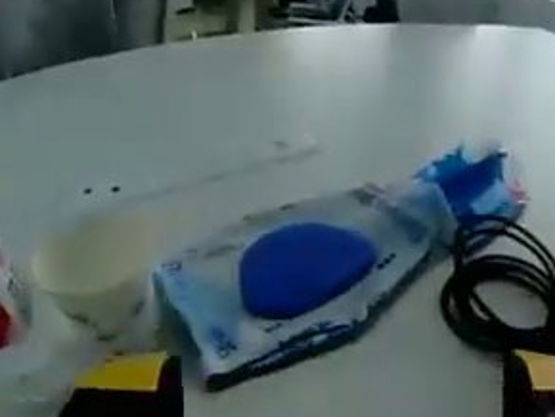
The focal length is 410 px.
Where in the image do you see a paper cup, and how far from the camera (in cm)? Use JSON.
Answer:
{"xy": [98, 266], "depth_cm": 23.0}

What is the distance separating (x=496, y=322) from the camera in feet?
0.815

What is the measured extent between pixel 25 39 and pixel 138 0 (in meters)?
0.407

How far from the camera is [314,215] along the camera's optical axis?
0.353 metres

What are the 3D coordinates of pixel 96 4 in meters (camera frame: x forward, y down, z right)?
(0.902, -0.506, -0.506)

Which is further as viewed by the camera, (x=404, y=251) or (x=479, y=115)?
(x=479, y=115)

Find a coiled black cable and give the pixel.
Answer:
(511,285)

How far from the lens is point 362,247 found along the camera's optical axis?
12.33 inches

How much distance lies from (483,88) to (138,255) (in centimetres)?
60.6

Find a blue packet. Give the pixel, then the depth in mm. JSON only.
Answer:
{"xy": [473, 188], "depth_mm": 364}

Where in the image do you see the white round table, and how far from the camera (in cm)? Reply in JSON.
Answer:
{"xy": [400, 75], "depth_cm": 64.1}

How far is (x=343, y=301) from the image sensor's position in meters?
0.277

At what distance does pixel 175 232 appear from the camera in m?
0.353

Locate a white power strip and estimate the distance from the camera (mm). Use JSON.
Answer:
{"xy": [209, 165], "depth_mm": 436}

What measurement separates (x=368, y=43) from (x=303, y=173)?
0.532 metres

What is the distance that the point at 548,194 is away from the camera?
0.366 metres

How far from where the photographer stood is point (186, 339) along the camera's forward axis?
271mm

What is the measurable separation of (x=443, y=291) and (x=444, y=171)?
0.437ft

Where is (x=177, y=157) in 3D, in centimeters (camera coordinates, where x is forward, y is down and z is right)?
(45.0, -5.5, -11.5)

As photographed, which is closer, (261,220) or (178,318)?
(178,318)

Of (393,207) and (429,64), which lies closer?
(393,207)

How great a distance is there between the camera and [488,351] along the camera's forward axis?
0.240m
